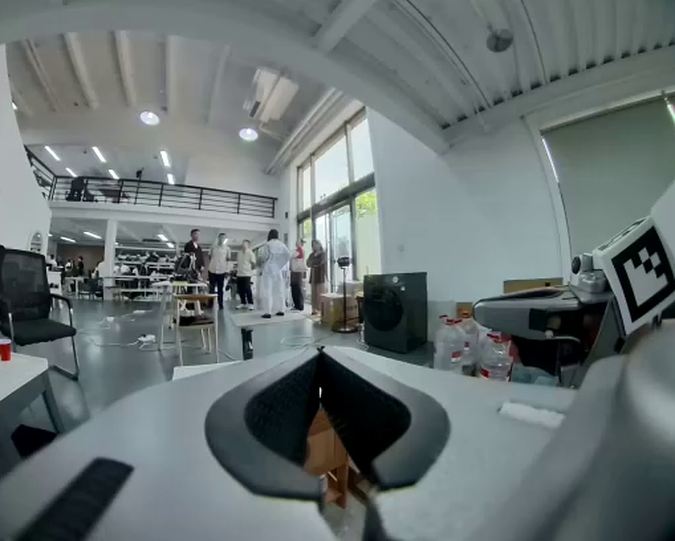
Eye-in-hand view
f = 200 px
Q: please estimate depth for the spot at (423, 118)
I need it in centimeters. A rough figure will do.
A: Depth: 172 cm.
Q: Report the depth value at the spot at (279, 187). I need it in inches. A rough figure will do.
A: It's 254 in away.
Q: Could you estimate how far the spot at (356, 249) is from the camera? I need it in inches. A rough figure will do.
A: It's 158 in away.
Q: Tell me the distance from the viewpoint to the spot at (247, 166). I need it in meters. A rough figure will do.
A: About 5.85 m.
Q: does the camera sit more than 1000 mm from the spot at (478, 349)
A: yes
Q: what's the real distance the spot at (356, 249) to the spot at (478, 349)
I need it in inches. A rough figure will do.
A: They're about 109 in apart.
